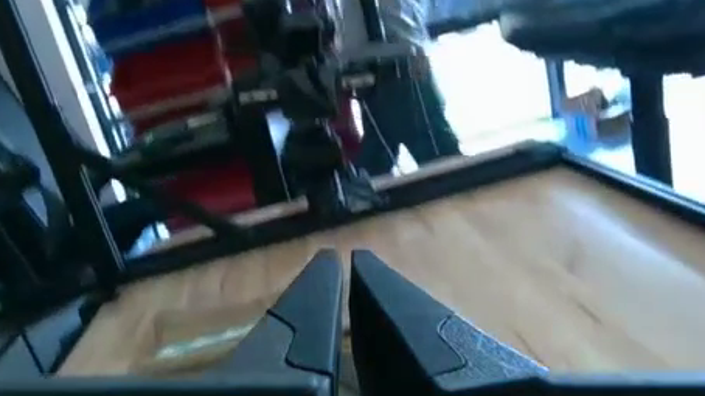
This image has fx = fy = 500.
**Question:** Tell me the distance between the camera and point <603, 236>. Round it.
**Answer:** 0.58 m or so.

**Question:** Measure how far point <33, 92> and point <604, 95> are from each other. Round it.
**Answer:** Best guess: 3.31 m.

**Question:** Could you work out the distance between point <505, 201> and point <564, 125>? Round it.
**Answer:** ~2.95 m

